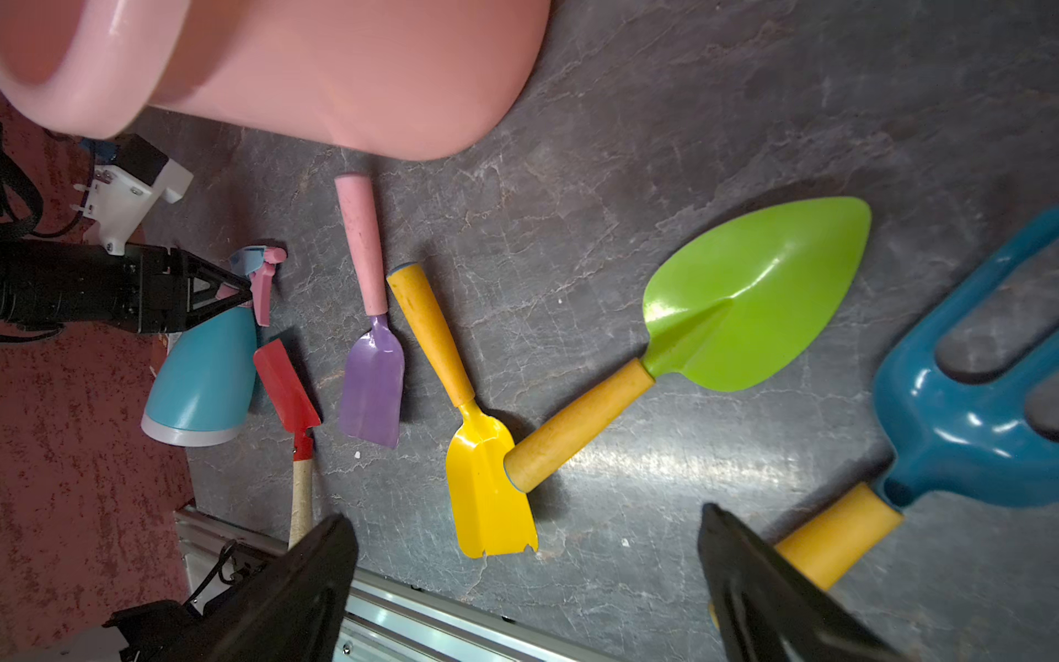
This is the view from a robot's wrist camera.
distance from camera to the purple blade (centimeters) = 32.0
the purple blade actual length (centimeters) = 10.1
